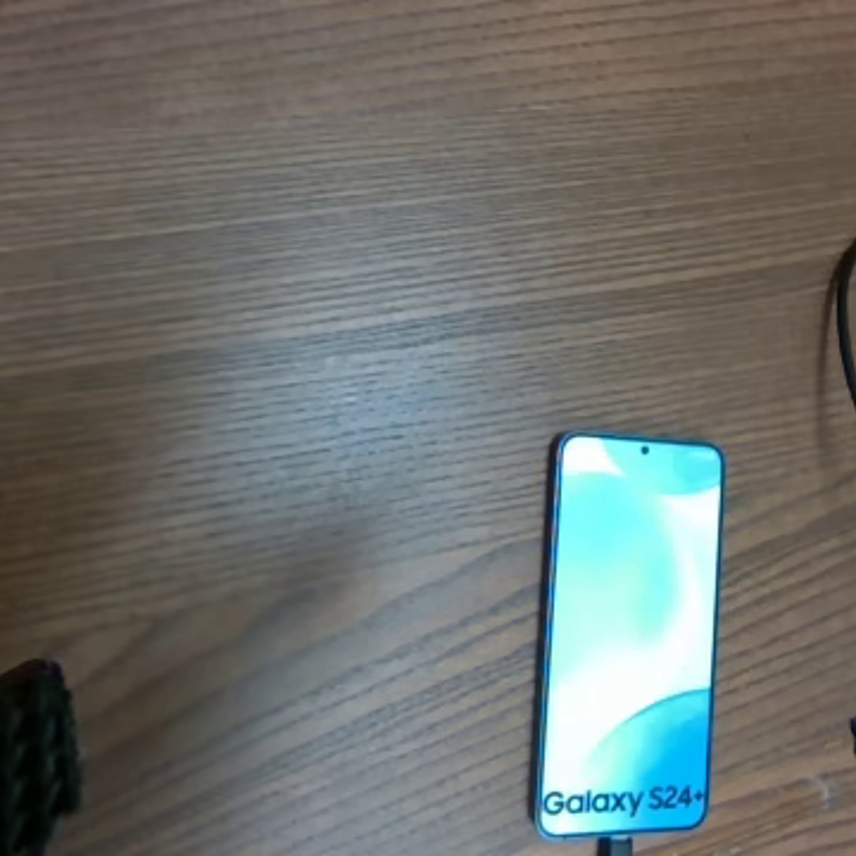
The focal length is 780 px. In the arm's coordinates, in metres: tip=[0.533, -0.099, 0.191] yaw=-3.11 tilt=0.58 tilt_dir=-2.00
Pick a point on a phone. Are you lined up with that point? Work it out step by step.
Phone: pixel (638, 488)
Going straight down, the gripper lands at: (292, 552)
Offset right in the image ≈ 0.135 m
Offset up in the image ≈ 0.024 m
Image right, in the arm's axes = (cos(yaw), sin(yaw)) = (cos(-3.11), sin(-3.11)) = (-1.000, -0.032)
Image up, in the arm's axes = (-sin(yaw), cos(yaw)) = (0.032, -1.000)
Move = offset right × image right + offset up × image up = 0.135 × (-1.000, -0.032) + 0.024 × (0.032, -1.000) = (-0.134, -0.028) m
Target = tip + move = (0.533, -0.099) + (-0.134, -0.028) = (0.399, -0.127) m
Length of the move = √((-0.134)² + (-0.028)²) = 0.137 m
Lined up (within 0.02 m)? 0.137 ≥ 0.02, so no
